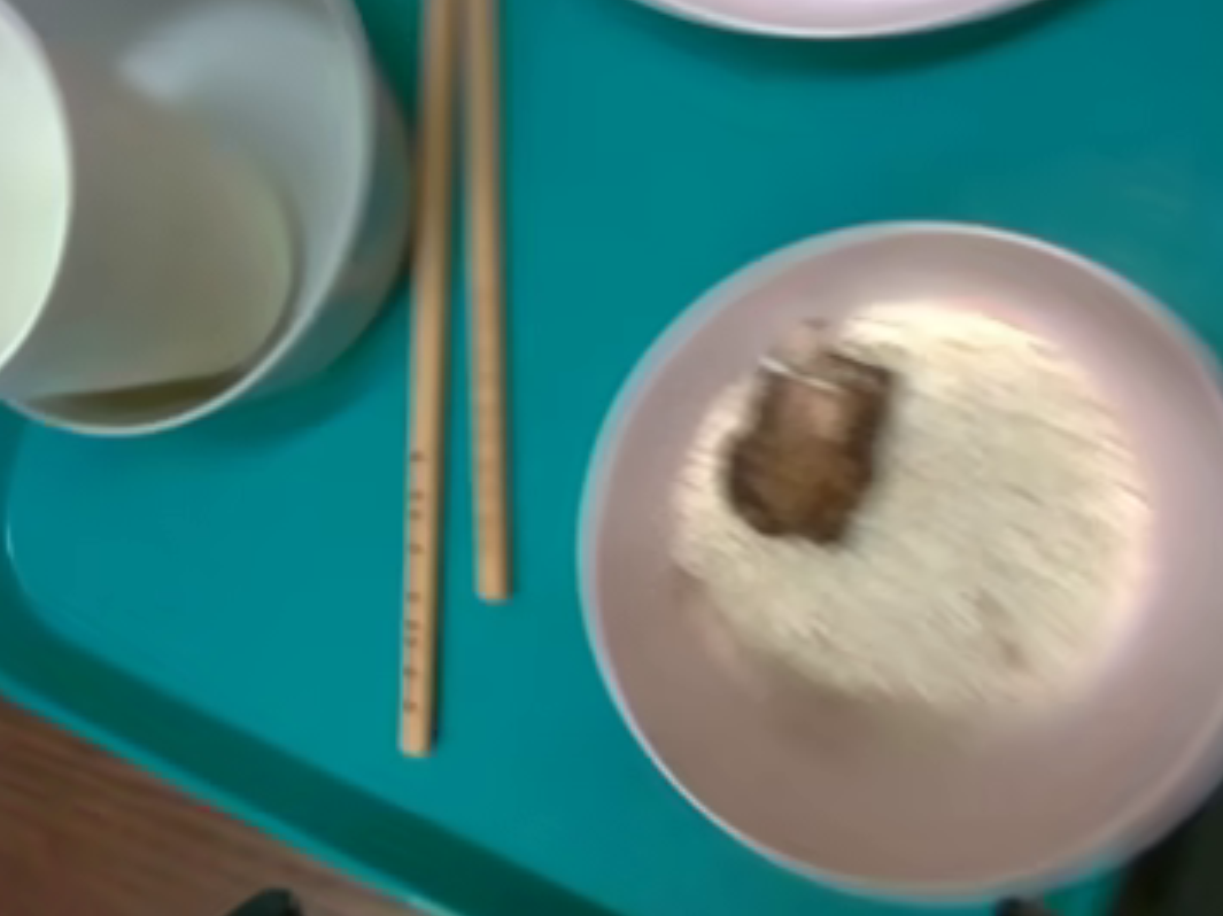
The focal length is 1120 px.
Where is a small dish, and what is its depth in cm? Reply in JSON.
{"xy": [1000, 797], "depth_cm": 22.1}
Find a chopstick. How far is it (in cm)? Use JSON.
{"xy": [432, 177], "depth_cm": 25.9}
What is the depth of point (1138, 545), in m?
0.212
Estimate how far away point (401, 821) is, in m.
0.275
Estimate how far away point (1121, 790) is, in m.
0.210
